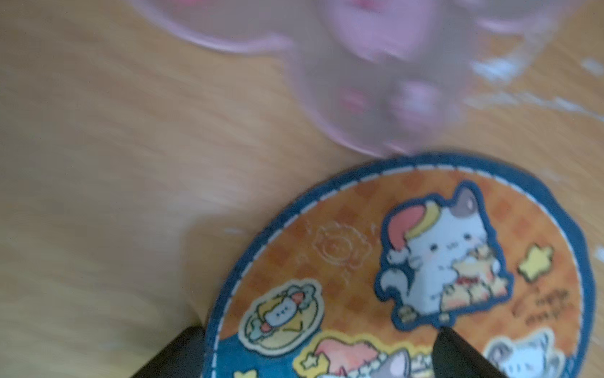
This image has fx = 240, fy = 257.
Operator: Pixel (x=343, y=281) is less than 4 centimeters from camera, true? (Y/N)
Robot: N
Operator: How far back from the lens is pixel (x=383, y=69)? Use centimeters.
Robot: The camera is 8.1 centimeters from pixel (x=383, y=69).
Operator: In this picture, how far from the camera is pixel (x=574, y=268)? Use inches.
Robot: I'd say 4.0 inches.
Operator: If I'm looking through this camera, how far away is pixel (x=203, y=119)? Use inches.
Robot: Pixel (x=203, y=119) sits about 3.2 inches away.
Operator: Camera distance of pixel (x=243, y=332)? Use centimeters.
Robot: Around 9.1 centimeters.
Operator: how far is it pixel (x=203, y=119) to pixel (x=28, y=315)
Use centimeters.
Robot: 9.5 centimeters or so.
